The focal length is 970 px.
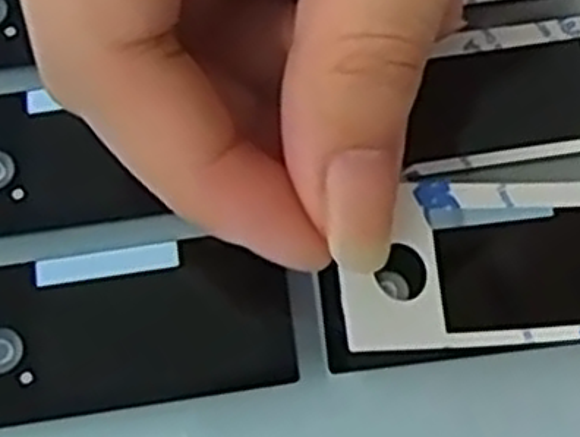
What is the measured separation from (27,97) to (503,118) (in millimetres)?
86

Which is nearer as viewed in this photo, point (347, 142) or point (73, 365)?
point (347, 142)

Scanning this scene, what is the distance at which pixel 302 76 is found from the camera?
13.8 centimetres

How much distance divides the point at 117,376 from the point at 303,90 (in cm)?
5.9

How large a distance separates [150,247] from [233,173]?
38 millimetres

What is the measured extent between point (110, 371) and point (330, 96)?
6.1cm

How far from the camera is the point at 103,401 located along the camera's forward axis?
16.1 centimetres

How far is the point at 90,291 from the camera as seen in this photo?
168 millimetres

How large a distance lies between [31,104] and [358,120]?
0.072m

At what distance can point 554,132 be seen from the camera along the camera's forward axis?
0.171 metres

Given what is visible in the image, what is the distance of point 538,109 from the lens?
6.83 inches

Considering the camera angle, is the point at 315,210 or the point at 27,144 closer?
the point at 315,210

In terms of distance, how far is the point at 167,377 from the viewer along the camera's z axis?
16.1 cm

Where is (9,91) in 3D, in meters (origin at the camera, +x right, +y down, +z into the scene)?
(-0.051, -0.023, 0.182)

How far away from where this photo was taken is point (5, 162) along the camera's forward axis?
17.7 cm

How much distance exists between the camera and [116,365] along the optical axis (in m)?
0.163

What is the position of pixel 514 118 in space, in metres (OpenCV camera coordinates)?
(0.041, -0.018, 0.173)

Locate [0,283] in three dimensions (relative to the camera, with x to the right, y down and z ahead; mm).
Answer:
(-49, 11, 170)

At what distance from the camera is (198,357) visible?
163mm

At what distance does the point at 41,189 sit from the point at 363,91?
0.223ft

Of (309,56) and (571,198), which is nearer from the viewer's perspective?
(309,56)
